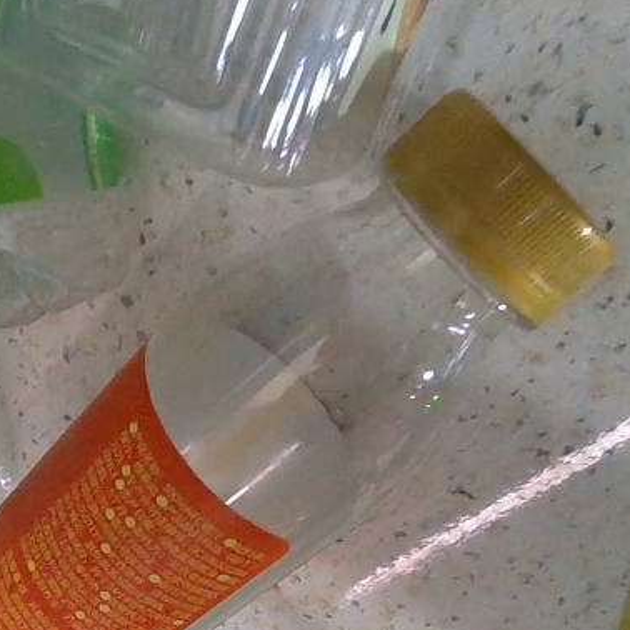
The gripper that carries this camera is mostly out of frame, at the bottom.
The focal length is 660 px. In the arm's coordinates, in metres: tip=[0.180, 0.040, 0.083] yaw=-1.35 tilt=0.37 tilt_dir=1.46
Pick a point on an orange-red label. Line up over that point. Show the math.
Orange-red label: pixel (110, 549)
Where the gripper would land: (401, 412)
Offset right in the picture ≈ -0.042 m
Offset up in the picture ≈ -0.010 m
Picture right, in the arm's axes = (cos(yaw), sin(yaw)) = (cos(-1.35), sin(-1.35)) = (0.219, -0.976)
Picture up, in the arm's axes = (-sin(yaw), cos(yaw)) = (0.976, 0.219)
Move = offset right × picture right + offset up × picture up = -0.042 × (0.219, -0.976) + (-0.010) × (0.976, 0.219) = (-0.019, 0.039) m
Target = tip + move = (0.180, 0.040) + (-0.019, 0.039) = (0.161, 0.079) m
Length of the move = √((-0.019)² + 0.039²) = 0.043 m
Lined up to begin with (within 0.02 m)? 0.043 ≥ 0.02, so no
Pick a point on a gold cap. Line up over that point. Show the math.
Gold cap: pixel (470, 179)
Where the gripper would land: (401, 412)
Offset right in the picture ≈ 0.017 m
Offset up in the picture ≈ 0.058 m
Picture right, in the arm's axes = (cos(yaw), sin(yaw)) = (cos(-1.35), sin(-1.35)) = (0.219, -0.976)
Picture up, in the arm's axes = (-sin(yaw), cos(yaw)) = (0.976, 0.219)
Move = offset right × picture right + offset up × picture up = 0.017 × (0.219, -0.976) + 0.058 × (0.976, 0.219) = (0.060, -0.004) m
Target = tip + move = (0.180, 0.040) + (0.060, -0.004) = (0.240, 0.036) m
Length of the move = √(0.060² + (-0.004)²) = 0.060 m
Lined up to begin with (within 0.02 m)? 0.060 ≥ 0.02, so no
